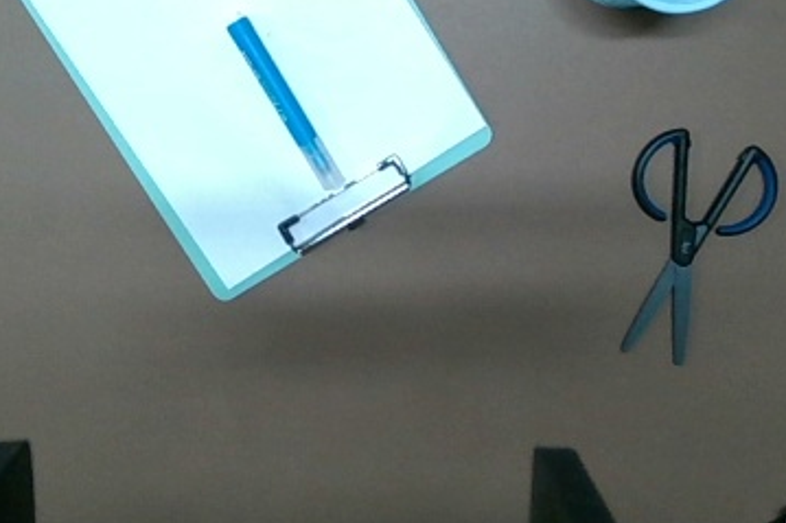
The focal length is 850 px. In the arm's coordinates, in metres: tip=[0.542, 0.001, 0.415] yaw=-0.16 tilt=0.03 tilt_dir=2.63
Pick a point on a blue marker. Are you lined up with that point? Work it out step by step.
Blue marker: at (246, 38)
Going straight down, the gripper lands at: (341, 184)
Error right in the picture ≈ -0.059 m
Error up in the picture ≈ 0.099 m
Picture right, in the arm's axes = (cos(yaw), sin(yaw)) = (cos(-0.16), sin(-0.16)) = (0.987, -0.159)
Picture up, in the arm's axes = (-sin(yaw), cos(yaw)) = (0.159, 0.987)
Move = error right × picture right + error up × picture up = -0.059 × (0.987, -0.159) + 0.099 × (0.159, 0.987) = (-0.042, 0.107) m
Target = tip + move = (0.542, 0.001) + (-0.042, 0.107) = (0.500, 0.108) m
Length of the move = √((-0.042)² + 0.107²) = 0.115 m
Lined up (within 0.02 m)? 0.115 ≥ 0.02, so no
